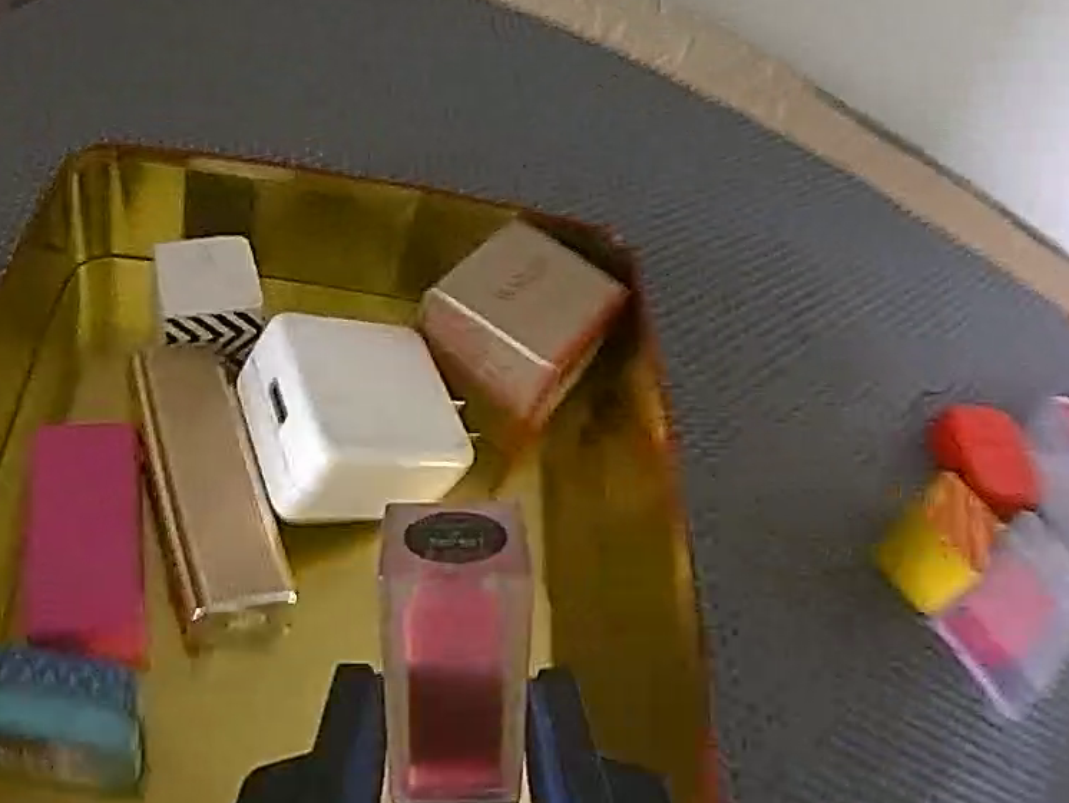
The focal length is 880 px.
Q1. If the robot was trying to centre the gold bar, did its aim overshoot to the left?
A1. no

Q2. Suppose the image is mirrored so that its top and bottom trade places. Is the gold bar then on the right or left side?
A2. left

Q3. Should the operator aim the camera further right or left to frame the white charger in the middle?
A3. left

